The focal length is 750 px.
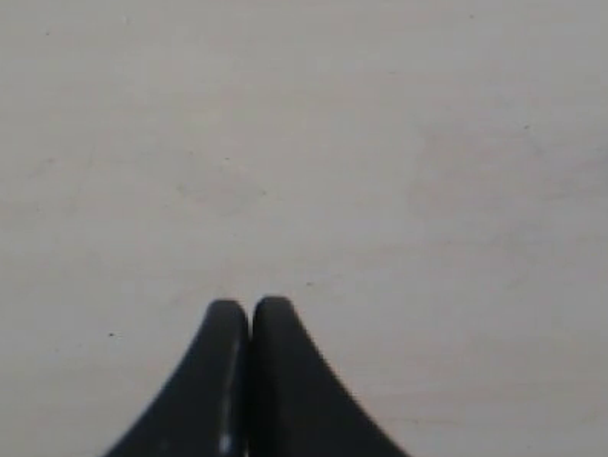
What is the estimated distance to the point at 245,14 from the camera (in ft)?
1.84

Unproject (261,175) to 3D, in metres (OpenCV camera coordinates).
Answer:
(-0.024, -0.029, 0.418)

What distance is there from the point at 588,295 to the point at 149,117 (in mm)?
264

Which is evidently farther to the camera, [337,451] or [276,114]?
[276,114]

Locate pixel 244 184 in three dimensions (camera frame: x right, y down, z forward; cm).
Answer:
(-3.3, -2.4, 41.3)

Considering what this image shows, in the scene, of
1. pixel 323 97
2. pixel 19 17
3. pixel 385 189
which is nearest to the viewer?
pixel 385 189

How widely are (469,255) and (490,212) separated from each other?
3.6 centimetres

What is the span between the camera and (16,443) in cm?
29.7

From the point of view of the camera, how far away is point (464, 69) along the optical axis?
0.50 m

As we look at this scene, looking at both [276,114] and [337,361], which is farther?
[276,114]

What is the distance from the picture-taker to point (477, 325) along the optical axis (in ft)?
1.13

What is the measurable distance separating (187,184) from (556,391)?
0.682 feet

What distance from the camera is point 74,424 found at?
30.4 centimetres

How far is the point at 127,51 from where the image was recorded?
0.52 m

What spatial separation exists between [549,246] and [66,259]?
9.31 inches

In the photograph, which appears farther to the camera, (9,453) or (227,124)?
(227,124)

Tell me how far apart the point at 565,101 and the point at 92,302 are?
0.31 metres

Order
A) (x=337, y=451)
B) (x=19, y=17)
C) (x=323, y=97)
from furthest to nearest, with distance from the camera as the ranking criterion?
(x=19, y=17), (x=323, y=97), (x=337, y=451)

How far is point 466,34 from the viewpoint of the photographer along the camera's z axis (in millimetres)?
538

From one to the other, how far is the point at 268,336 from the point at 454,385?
0.764 feet

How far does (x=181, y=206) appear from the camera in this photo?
1.307 feet

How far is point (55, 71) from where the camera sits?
49.7 cm

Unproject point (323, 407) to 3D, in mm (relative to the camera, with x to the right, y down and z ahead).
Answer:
(2, 20, 87)
